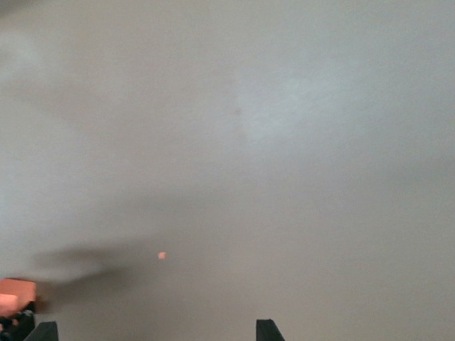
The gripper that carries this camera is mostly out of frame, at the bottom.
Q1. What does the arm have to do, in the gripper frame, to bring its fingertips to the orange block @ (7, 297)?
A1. 253 millimeters left, 127 millimeters down, 342 millimeters forward

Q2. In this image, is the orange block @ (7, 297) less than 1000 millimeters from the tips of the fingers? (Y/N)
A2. Y

